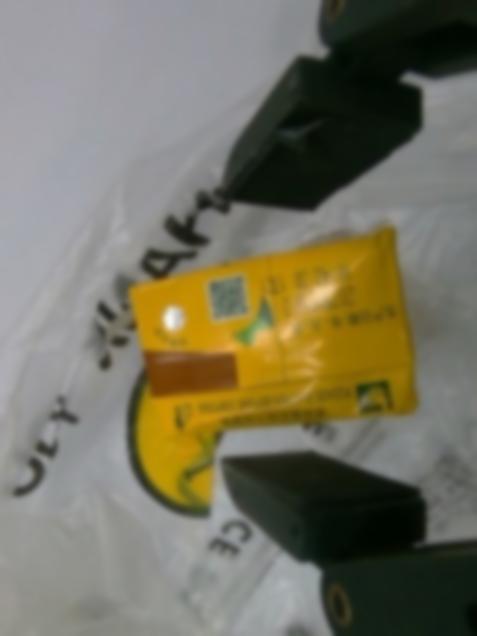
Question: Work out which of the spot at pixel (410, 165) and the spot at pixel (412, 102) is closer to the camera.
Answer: spot at pixel (412, 102)

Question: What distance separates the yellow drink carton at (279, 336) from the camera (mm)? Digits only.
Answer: 96

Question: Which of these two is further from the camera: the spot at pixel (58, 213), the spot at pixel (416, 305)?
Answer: spot at pixel (58, 213)

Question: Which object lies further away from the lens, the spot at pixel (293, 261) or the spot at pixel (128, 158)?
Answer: spot at pixel (128, 158)

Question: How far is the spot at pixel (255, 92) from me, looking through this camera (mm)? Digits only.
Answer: 199

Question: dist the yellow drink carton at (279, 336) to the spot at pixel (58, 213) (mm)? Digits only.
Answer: 190

